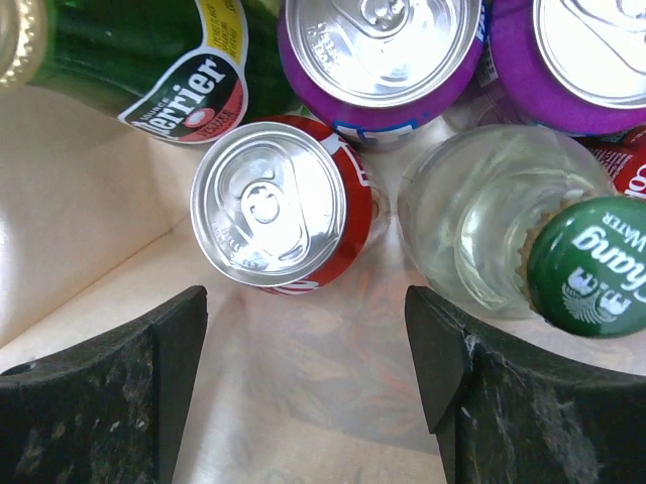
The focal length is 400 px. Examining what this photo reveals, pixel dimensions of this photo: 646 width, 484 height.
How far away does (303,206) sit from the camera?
127 mm

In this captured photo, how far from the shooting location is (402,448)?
14.3cm

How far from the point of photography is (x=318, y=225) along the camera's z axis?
127 mm

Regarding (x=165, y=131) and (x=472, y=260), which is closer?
(x=472, y=260)

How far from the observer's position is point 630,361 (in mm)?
148

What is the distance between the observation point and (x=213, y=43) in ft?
0.385

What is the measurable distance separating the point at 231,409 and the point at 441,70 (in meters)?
0.135

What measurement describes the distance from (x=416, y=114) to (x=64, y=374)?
0.111 metres

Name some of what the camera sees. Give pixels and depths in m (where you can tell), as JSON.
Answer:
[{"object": "clear glass bottle", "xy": [474, 217]}, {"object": "bagged red can", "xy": [273, 208], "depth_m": 0.128}, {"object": "green Perrier bottle", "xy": [132, 62], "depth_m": 0.098}]

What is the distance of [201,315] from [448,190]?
0.092m

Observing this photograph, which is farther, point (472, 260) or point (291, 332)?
point (291, 332)

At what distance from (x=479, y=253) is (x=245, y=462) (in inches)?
4.12

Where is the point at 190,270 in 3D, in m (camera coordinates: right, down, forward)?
(-0.067, 0.013, 0.198)

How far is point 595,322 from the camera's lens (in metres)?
0.071

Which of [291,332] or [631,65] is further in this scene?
[291,332]

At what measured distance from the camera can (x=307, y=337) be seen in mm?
183

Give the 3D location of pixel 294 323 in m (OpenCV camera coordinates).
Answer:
(-0.014, 0.037, 0.187)

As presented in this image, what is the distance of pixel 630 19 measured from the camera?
0.101m
